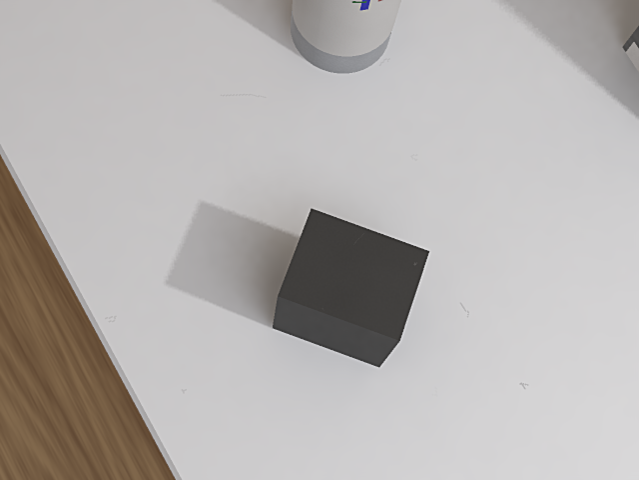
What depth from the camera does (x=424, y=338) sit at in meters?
0.374

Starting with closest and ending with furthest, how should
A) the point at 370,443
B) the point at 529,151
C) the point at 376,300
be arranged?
the point at 376,300 → the point at 370,443 → the point at 529,151

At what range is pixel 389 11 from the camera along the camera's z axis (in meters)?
0.372

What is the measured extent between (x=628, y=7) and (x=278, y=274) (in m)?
0.205

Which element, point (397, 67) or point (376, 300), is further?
point (397, 67)

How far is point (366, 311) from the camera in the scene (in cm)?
32.5

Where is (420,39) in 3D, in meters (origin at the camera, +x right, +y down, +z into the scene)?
(0.045, -0.088, 0.417)

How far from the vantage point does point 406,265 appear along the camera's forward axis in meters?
0.332

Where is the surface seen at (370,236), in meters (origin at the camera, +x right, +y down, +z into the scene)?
(0.018, -0.001, 0.334)

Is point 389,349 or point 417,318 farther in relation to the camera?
point 417,318

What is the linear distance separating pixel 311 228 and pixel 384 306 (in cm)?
3.8

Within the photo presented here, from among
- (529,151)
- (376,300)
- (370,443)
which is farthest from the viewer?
(529,151)

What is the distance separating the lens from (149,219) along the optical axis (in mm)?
380

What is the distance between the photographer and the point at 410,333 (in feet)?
1.228

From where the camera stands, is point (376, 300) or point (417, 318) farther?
point (417, 318)

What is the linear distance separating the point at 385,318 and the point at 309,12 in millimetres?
131

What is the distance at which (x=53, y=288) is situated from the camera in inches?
38.77

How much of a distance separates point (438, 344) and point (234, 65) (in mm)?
146

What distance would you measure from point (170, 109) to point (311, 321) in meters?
0.117

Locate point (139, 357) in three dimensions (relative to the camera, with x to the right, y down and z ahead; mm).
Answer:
(-69, 45, 362)

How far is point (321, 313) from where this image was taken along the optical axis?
0.325 meters

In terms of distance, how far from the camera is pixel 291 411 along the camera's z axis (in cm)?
36.1

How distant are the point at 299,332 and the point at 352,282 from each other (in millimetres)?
44
